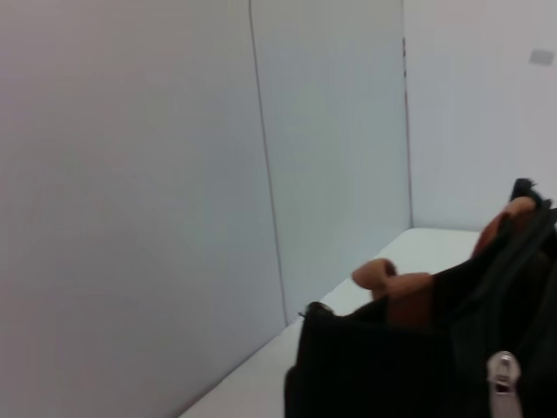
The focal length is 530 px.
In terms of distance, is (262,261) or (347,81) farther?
(347,81)

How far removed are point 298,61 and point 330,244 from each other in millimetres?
250

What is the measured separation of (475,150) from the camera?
0.844 meters

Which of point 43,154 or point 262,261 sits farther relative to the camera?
point 262,261

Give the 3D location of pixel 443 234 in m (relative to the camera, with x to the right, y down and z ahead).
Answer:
(0.282, 0.039, 0.880)

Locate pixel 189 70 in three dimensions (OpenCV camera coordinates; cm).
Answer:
(-7.5, -12.7, 48.0)

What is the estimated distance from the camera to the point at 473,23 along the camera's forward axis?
78.9cm

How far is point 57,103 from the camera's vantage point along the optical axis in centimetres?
37.7

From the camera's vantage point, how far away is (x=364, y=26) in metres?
0.749

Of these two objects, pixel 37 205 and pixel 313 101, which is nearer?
pixel 37 205

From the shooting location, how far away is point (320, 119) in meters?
0.679

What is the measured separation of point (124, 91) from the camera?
42.3 cm

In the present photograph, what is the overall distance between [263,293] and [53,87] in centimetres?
33.2

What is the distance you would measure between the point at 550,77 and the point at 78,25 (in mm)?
664

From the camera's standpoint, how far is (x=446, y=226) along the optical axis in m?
0.904

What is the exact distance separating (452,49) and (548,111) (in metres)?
0.166

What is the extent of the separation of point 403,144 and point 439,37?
0.585 feet

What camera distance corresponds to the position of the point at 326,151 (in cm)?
69.9

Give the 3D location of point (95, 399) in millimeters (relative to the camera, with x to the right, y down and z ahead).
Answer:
(-142, 151, 429)

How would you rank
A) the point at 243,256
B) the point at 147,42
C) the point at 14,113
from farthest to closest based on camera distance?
the point at 243,256 → the point at 147,42 → the point at 14,113

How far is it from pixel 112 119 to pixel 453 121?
600mm

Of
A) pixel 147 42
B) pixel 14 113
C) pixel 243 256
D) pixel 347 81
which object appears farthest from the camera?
pixel 347 81

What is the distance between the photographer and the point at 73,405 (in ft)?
1.355
